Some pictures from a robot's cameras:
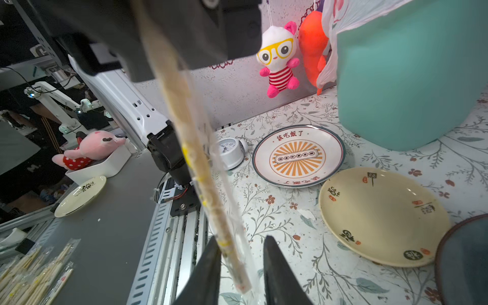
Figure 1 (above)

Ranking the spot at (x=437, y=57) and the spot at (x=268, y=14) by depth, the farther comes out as the spot at (x=268, y=14).
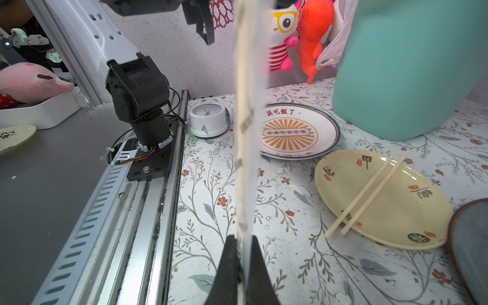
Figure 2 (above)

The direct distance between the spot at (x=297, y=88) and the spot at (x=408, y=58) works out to 32.5 cm.
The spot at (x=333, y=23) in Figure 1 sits 30.1 cm from the camera.
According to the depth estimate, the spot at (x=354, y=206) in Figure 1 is 27.8 cm from the camera.
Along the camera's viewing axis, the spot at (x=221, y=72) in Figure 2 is 62.3 cm out.
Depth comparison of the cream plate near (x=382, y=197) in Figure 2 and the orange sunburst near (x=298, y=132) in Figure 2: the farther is the orange sunburst.
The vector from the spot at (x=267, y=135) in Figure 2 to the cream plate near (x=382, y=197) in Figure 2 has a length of 21.0 cm.
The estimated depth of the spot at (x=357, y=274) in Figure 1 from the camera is 21.7 cm.
